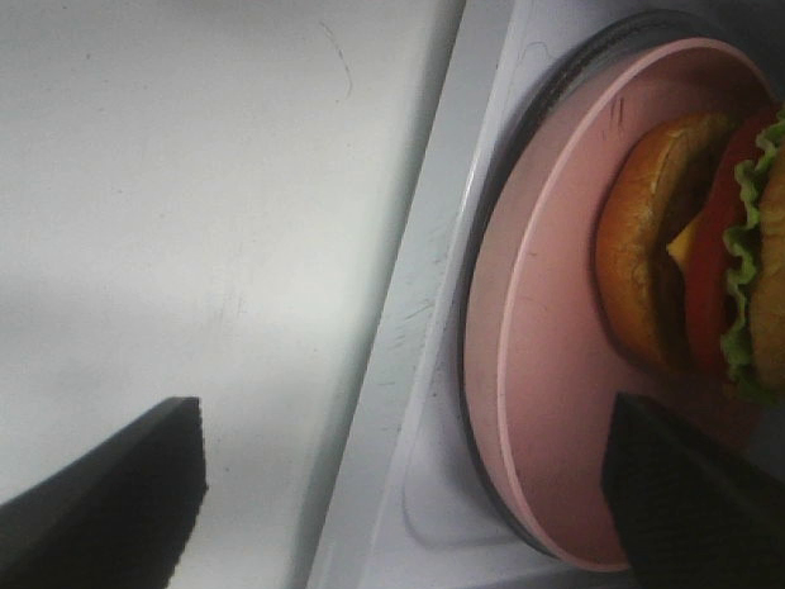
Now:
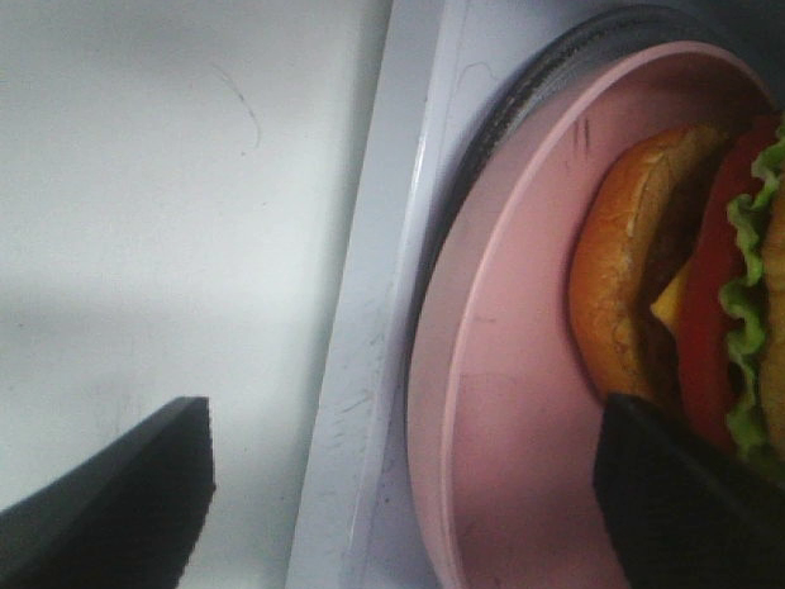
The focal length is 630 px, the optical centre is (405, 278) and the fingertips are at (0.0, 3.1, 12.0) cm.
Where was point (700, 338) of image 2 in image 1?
[705, 272]
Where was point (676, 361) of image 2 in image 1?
[683, 292]
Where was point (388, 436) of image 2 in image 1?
[442, 340]
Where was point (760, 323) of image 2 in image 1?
[754, 261]
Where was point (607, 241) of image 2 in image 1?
[633, 196]
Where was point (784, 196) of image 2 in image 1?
[780, 163]
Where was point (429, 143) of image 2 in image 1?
[496, 102]
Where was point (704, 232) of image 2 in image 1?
[715, 188]
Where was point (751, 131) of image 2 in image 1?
[756, 115]
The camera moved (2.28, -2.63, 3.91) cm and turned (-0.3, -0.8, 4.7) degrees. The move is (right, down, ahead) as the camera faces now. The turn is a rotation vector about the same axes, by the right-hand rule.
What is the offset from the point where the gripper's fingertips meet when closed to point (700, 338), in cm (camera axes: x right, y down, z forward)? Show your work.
In image 1: (705, 272)
Lens distortion: small
With the camera's turn undone = (705, 272) rotated by (0.3, 0.8, -4.7) degrees = (714, 244)
Disparity in y = 244 - 338 = -94 px
Pixels from centre = 244 - 278 = -34 px
Depth = (focal length · move down - pixels from centre · move ahead) / disparity = (630 · (-2.63) - (-34) · 3.91) / (-94) = (-1656.9 - (-132.94)) / (-94) = -1523.96 / (-94) = 16.2 cm
Right of the camera = (x - centre x) · depth / focal length = (700 - 405) · 16.2 / 630 = 7.6 cm
Down from the camera = (y - centre y) · depth / focal length = (338 - 278) · 16.2 / 630 = 1.5 cm
Offset = (right, down, depth) - fingertips = (7.6, 1.5, 16.2) - (0.0, 3.1, 12.0) = (7.6, -1.6, 4.2) cm
Is that point where the fingertips would close? no
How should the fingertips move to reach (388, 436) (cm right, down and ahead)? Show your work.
In image 1: (442, 340)
Lens distortion: small
With the camera's turn undone = (442, 340) rotated by (0.3, 0.8, -4.7) degrees = (456, 333)
Disparity in y = 333 - 436 = -103 px
Pixels from centre = 333 - 278 = 55 px
Depth = (focal length · move down - pixels from centre · move ahead) / disparity = (630 · (-2.63) - 55 · 3.91) / (-103) = (-1656.9 - 215.05) / (-103) = -1871.95 / (-103) = 18.2 cm
Right of the camera = (x - centre x) · depth / focal length = (388 - 405) · 18.2 / 630 = -0.5 cm
Down from the camera = (y - centre y) · depth / focal length = (436 - 278) · 18.2 / 630 = 4.6 cm
Offset = (right, down, depth) - fingertips = (-0.5, 4.6, 18.2) - (0.0, 3.1, 12.0) = (-0.5, 1.5, 6.2) cm
Is that point where the fingertips would close? no
